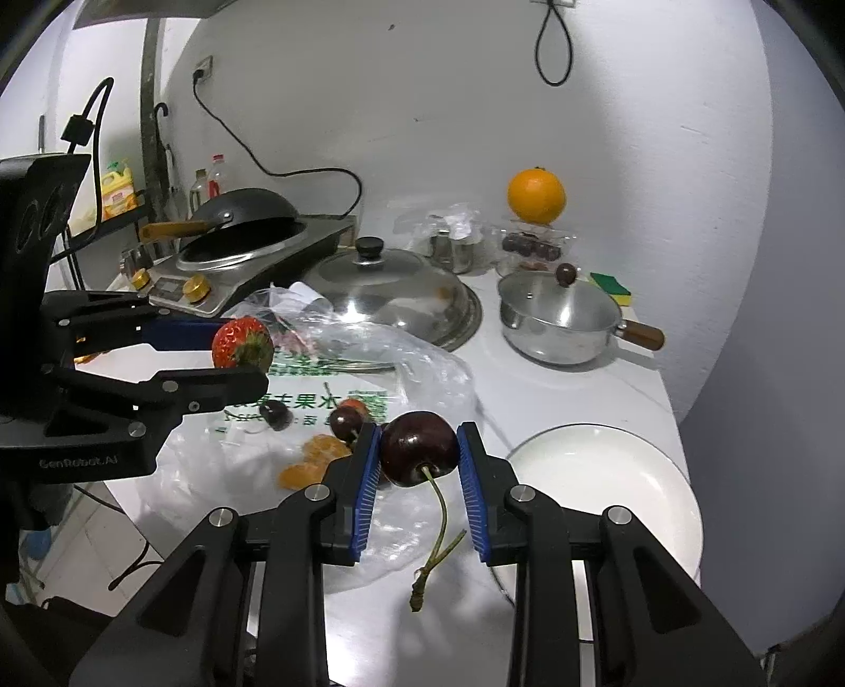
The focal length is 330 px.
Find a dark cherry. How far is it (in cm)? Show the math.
Position in the image: (344, 420)
Opposite edges: (335, 436), (355, 409)
Apparent span = √((355 - 335)² + (436 - 409)²) = 34 px
Real span ≈ 2.7 cm
Distance = focal length · real span / apparent span = 330 · 2.7 / 34 = 26.2 cm
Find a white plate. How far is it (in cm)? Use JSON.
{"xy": [591, 468], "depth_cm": 23.7}
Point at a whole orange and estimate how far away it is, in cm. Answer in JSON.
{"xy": [535, 192], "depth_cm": 42.0}
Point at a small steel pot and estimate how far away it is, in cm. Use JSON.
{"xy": [553, 340], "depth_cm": 34.1}
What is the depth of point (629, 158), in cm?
43.9
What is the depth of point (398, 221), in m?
0.686
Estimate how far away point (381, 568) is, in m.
0.183
